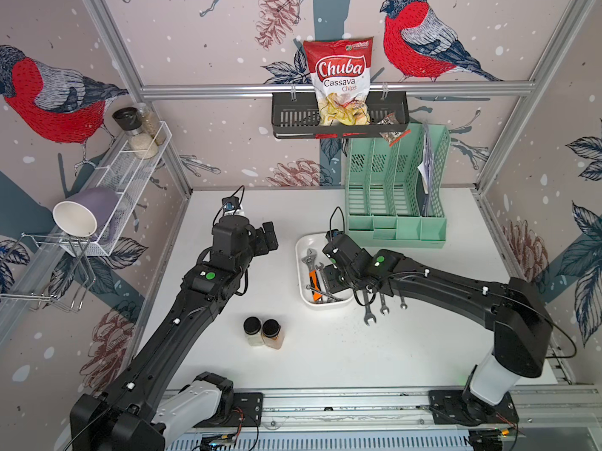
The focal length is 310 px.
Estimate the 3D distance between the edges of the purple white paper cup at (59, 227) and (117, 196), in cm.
12.1
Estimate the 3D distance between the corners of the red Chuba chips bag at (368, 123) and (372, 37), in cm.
21.7
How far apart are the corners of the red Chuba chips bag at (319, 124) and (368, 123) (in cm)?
14.4
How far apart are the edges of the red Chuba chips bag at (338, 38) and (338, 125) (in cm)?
22.0
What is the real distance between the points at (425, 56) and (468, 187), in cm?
57.7
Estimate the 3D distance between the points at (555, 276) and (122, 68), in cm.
137.9
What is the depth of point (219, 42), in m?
0.875
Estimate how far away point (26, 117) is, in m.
0.621
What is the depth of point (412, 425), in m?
0.730
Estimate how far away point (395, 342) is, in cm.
85.5
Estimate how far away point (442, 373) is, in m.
0.811
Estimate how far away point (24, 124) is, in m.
0.616
